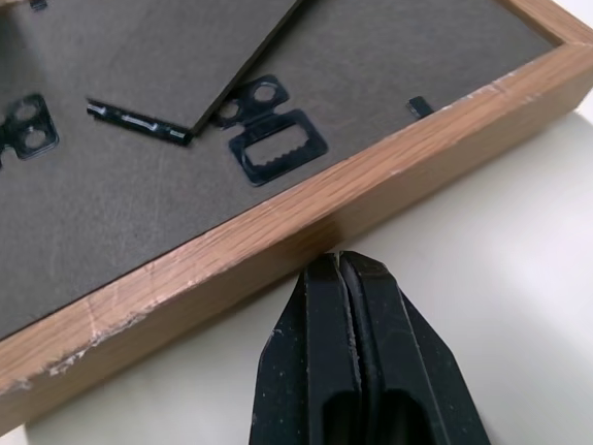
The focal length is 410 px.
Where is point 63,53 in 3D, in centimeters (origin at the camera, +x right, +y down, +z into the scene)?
(-7.3, -5.3, 12.8)

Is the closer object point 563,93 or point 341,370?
point 341,370

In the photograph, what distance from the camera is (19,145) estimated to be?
10.9cm

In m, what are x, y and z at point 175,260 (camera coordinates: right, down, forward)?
(-0.024, 0.008, 0.082)

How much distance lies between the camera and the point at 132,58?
0.119 m

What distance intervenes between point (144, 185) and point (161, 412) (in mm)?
55

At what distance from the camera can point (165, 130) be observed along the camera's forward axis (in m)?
0.102

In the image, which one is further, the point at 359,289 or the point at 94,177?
the point at 94,177

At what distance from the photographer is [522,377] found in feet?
0.306

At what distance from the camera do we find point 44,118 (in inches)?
4.46

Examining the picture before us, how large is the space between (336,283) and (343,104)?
51 mm

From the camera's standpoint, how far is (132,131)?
0.105m

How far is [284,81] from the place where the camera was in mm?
110

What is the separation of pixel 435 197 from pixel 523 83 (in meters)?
0.035

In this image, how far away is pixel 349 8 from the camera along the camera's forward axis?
0.117m

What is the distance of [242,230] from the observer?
3.28 inches

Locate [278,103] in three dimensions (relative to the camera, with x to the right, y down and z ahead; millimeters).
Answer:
(-5, -31, 107)

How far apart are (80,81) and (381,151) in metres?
0.092

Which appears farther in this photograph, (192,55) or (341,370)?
(192,55)

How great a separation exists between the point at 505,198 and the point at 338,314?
7.1 centimetres

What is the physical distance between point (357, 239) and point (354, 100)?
0.117 ft
